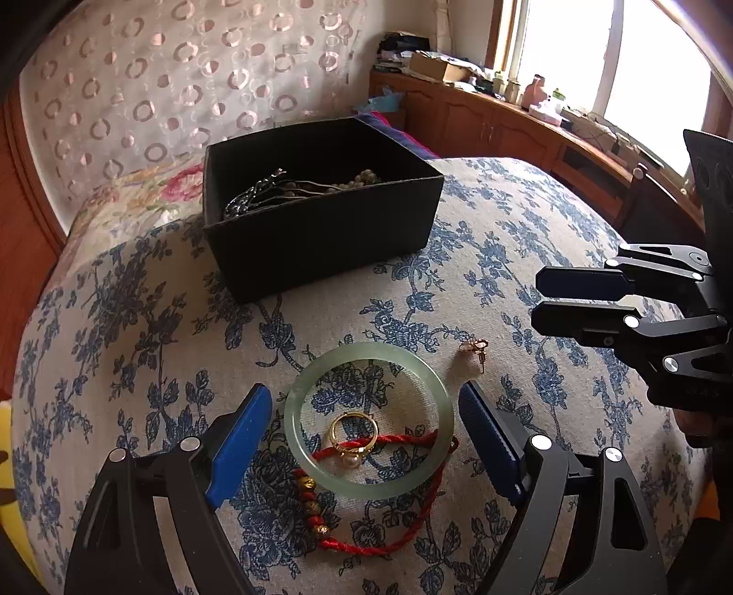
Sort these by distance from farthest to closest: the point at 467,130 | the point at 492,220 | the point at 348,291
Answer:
the point at 467,130 > the point at 492,220 > the point at 348,291

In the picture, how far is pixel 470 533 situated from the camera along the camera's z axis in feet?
0.29

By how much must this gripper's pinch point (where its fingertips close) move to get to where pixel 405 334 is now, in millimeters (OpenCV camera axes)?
(21, -23, 16)

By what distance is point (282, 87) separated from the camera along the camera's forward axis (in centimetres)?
138.8

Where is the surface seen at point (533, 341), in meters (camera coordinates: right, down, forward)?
(0.101, 0.018, 0.149)

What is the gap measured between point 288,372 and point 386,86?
7.053ft

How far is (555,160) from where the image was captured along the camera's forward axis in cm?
90.9

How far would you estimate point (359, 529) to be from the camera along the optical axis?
9.0 centimetres

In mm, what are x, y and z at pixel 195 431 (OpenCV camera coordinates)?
(-80, 57, 106)

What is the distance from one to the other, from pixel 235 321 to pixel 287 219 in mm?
64

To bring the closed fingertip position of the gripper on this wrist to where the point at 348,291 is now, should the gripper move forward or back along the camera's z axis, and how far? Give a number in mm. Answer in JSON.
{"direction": "forward", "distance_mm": 31}

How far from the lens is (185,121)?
1.21m

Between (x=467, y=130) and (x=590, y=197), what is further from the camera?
(x=467, y=130)

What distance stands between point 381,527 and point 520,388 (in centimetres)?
9.9

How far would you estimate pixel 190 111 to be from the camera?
1178 mm

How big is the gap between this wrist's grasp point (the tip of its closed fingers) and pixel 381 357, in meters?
0.01

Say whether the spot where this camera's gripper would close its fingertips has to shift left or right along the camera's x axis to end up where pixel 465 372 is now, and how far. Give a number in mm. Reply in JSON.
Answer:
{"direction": "right", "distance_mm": 51}

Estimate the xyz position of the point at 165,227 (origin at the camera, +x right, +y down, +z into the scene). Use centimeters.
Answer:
(-17.1, -7.1, 18.8)

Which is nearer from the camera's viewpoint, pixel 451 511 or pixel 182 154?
pixel 451 511

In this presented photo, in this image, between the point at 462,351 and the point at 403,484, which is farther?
the point at 462,351

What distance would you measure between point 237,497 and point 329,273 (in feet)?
0.42

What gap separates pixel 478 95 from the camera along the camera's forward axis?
106.5 centimetres

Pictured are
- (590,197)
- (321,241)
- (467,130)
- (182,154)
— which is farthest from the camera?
(182,154)

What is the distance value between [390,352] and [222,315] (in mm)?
95

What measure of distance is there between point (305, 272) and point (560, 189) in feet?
1.21

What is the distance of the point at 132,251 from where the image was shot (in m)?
0.17

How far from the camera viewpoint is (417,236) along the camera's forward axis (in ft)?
0.56
